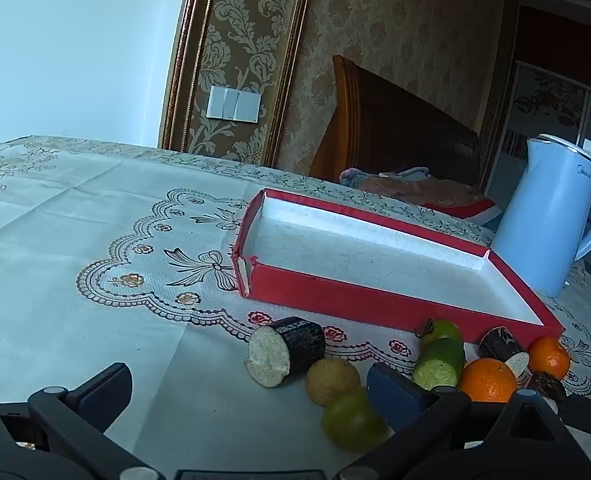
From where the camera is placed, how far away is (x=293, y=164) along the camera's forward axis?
4.397 feet

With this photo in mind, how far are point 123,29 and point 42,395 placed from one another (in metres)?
0.924

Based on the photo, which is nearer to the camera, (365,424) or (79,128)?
(365,424)

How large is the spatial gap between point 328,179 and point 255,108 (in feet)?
1.329

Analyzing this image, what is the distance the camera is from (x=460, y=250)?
462 mm

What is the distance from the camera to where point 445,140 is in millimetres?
2046

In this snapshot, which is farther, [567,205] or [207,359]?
[567,205]

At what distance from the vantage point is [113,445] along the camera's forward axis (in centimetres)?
6.2

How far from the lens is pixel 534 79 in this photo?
2.938 m

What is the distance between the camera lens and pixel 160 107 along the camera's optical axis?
2.805 feet

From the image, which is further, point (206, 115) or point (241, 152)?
point (241, 152)

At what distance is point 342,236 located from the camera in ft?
1.449

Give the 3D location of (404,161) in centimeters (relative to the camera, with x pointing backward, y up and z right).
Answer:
(-167.0, 36.7, 50.9)

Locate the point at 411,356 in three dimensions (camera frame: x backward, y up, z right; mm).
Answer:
(-259, -83, 87)

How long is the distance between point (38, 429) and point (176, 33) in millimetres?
936

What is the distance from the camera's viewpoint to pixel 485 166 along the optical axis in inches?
119.55

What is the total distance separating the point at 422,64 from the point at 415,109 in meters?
0.294

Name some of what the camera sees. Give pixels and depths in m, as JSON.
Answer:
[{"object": "patterned tablecloth", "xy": [28, 244], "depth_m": 0.258}]
